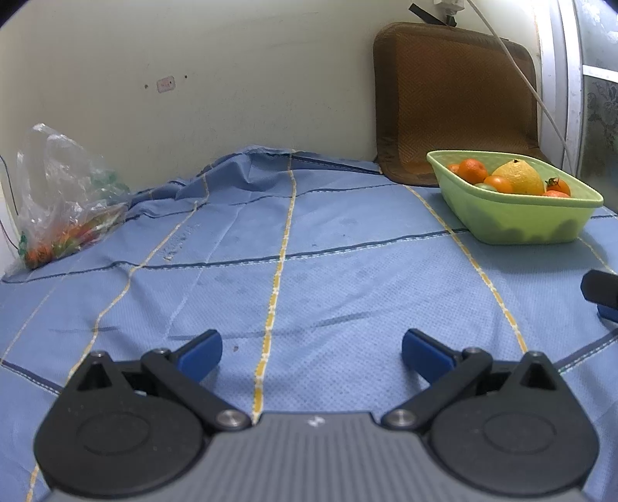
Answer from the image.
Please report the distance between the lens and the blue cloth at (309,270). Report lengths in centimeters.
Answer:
Somewhere near 22.9 cm.
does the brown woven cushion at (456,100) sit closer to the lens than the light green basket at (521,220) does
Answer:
no
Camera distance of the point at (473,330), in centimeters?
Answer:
Maybe 15.5 cm.
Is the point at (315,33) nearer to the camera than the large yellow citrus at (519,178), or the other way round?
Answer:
The large yellow citrus at (519,178) is closer.
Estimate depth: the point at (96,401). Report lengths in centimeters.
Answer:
Estimated at 5.1 cm.
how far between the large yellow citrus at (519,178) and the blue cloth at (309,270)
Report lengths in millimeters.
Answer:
Estimated: 228 mm.
